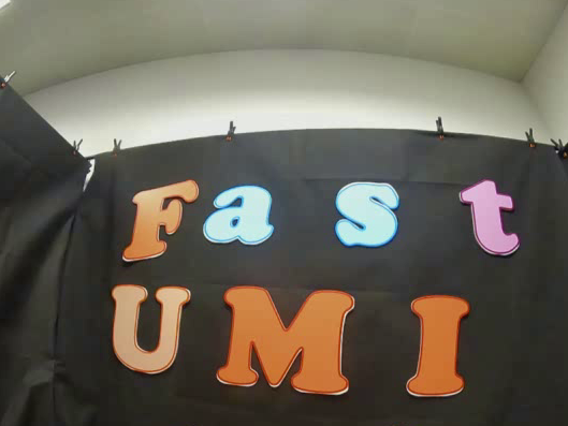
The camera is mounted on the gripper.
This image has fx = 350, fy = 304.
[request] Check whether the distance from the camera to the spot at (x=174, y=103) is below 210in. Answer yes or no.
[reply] yes
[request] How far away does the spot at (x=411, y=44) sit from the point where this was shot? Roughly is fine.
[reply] about 92in
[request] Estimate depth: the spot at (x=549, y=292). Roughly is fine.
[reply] about 33in
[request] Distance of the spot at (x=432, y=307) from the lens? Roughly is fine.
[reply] about 34in
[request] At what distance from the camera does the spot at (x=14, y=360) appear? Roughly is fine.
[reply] about 34in
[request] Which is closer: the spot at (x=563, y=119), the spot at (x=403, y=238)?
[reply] the spot at (x=403, y=238)
